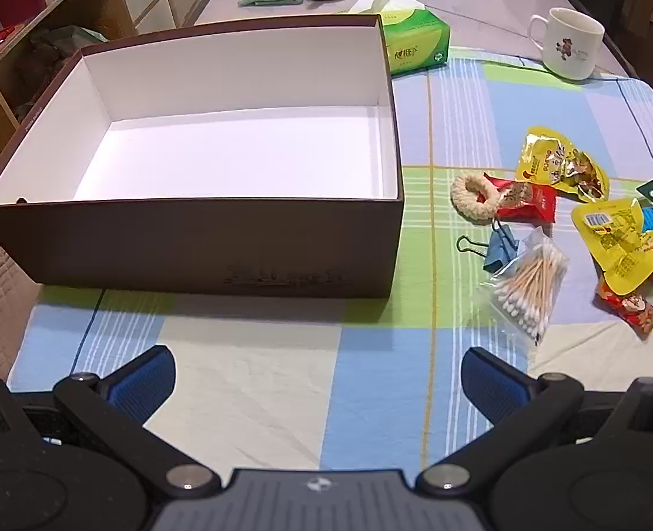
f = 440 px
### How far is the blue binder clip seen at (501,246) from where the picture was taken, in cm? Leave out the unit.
35.3

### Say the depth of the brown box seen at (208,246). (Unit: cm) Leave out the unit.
30.0

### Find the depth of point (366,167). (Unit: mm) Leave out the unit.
427

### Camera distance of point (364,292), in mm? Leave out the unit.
340

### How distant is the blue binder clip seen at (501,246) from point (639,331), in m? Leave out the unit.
0.156

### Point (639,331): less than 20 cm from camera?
Nope

